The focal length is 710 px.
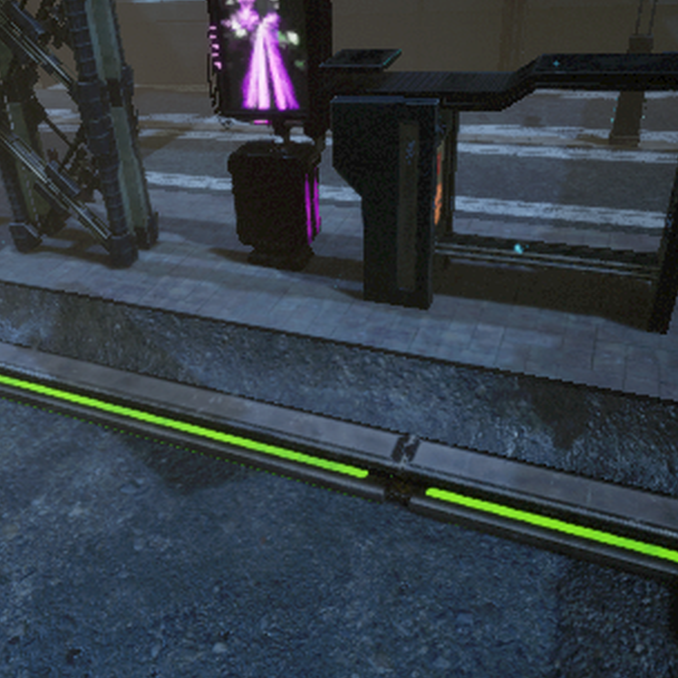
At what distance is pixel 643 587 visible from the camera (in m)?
9.13

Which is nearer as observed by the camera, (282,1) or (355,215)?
(282,1)

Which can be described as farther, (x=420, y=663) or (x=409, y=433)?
(x=409, y=433)

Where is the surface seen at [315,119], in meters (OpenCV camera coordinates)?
(-0.45, -3.66, 11.77)

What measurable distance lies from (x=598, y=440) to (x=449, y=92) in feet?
17.2

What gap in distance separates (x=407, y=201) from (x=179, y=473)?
5.44 metres

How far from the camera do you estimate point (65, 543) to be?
946 cm

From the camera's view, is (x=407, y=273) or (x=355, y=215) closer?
(x=407, y=273)

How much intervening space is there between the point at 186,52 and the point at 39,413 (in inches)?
721

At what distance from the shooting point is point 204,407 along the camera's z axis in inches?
423

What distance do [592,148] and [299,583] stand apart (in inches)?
535

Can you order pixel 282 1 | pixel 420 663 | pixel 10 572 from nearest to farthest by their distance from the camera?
pixel 420 663 → pixel 10 572 → pixel 282 1

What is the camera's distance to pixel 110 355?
1267 cm

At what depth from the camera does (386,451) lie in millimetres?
9931

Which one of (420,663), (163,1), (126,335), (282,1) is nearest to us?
(420,663)

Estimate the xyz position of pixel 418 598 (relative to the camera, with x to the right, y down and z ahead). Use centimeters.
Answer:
(85, 306, 891)

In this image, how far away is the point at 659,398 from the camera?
33.7ft

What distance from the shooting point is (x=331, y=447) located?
394 inches

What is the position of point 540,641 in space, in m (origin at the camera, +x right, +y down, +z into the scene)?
(2.12, 3.29, 8.51)

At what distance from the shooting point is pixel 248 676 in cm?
801

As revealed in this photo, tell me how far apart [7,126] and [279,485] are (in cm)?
893

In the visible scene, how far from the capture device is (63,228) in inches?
613

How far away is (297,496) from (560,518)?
336cm
